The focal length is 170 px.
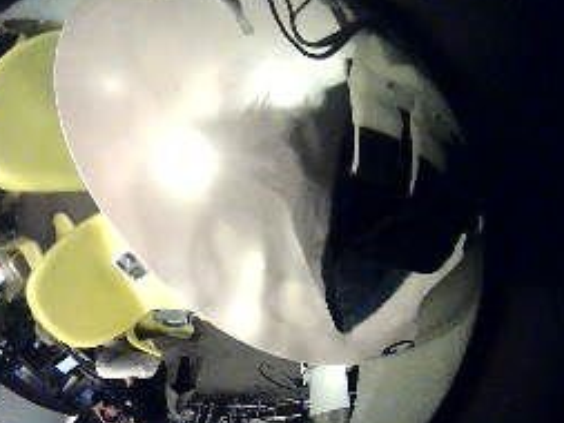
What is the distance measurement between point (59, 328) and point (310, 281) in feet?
2.34

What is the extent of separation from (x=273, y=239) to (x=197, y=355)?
184.6 cm

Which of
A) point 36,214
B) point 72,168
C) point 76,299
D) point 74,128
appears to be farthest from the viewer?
point 36,214

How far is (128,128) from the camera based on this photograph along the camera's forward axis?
0.300ft

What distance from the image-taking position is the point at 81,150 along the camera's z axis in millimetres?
80

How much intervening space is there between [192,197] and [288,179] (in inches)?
2.91

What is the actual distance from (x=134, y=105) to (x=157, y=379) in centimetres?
142.5

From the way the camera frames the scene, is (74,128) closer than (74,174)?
Yes

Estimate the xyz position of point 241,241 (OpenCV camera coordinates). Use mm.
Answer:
(-32, 25, 139)

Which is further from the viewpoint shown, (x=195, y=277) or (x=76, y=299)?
(x=76, y=299)

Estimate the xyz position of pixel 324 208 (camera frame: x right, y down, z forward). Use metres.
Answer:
(0.033, -0.003, 0.142)

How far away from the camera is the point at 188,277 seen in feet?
0.46

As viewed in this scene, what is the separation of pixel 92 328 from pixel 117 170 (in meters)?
0.65

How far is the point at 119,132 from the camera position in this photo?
0.295 ft

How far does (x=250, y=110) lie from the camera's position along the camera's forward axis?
0.11 m

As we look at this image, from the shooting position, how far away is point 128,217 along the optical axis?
0.11 meters

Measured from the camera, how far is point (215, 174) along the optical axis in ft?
0.39

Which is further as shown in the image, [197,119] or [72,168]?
[72,168]

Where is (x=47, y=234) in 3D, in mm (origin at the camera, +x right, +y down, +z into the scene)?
(-2458, 102, 559)

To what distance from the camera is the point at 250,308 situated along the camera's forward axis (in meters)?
0.16

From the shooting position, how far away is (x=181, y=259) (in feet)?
0.44

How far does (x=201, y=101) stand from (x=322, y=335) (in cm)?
27.2

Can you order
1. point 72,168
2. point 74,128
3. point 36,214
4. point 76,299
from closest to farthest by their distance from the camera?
point 74,128, point 72,168, point 76,299, point 36,214
